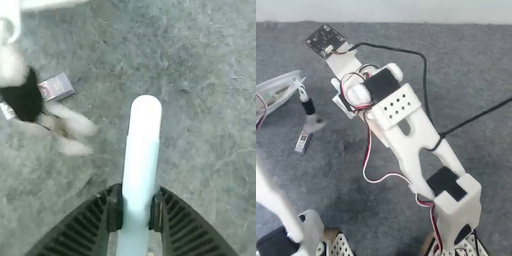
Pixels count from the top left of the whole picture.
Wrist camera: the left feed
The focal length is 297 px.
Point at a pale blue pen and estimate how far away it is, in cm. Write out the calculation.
Pixel: (139, 147)
Endpoints: (123, 199), (151, 201)
Apparent size = sqrt((151 - 123)^2 + (201 - 199)^2) = 28 px
Physical size ≈ 1.2 cm
Depth = focal length * physical size / apparent size = 297 * 1.2 / 28 = 12.7 cm
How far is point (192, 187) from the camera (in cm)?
27.7
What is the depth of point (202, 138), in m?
0.283
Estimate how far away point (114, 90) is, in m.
0.281
